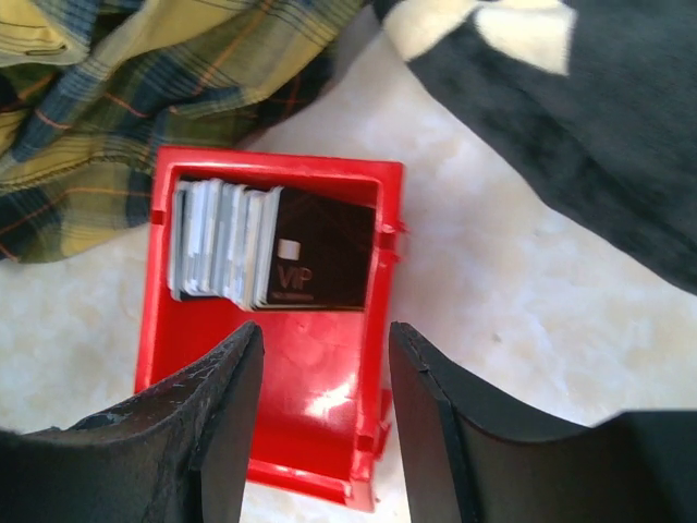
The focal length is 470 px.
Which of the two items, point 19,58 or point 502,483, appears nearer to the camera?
point 502,483

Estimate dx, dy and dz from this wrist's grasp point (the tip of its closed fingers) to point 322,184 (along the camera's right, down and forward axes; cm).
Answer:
(-0.5, -5.7, 7.2)

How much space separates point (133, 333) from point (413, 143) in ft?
0.729

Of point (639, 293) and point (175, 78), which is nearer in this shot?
point (175, 78)

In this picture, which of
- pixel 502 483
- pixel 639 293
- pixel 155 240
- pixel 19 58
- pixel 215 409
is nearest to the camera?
pixel 502 483

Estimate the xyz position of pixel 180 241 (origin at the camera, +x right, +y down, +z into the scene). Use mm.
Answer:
(-81, -10, 226)

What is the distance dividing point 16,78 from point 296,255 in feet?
0.484

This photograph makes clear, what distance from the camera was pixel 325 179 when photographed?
213 millimetres

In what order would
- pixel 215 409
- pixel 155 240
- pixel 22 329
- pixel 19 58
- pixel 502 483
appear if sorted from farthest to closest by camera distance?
pixel 22 329, pixel 155 240, pixel 19 58, pixel 215 409, pixel 502 483

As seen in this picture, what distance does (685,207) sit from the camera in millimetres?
200

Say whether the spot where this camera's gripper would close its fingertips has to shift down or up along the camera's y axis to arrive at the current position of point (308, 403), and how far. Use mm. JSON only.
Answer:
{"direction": "down", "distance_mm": 66}

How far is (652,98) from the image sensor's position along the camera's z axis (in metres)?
0.184

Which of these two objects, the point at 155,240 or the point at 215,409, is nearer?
the point at 215,409

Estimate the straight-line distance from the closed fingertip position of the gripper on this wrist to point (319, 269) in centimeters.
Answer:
8.9

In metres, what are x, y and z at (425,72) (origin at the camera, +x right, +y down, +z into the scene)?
(0.043, -0.106, 0.266)

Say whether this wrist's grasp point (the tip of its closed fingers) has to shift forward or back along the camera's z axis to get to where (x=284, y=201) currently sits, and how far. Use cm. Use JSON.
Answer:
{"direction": "forward", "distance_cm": 6.9}

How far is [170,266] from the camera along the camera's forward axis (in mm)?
227

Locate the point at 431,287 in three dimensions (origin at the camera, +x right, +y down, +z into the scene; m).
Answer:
(0.048, 0.015, 0.277)

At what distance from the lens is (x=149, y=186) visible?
0.273 metres

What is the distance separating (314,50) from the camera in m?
0.239

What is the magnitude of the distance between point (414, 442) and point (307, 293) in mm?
131

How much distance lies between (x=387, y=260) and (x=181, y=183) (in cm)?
10.8

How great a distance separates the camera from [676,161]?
18.8cm

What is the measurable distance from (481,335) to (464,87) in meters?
0.137

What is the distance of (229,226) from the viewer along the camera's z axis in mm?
222

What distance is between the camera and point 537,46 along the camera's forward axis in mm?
218

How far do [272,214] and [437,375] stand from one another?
5.35 inches
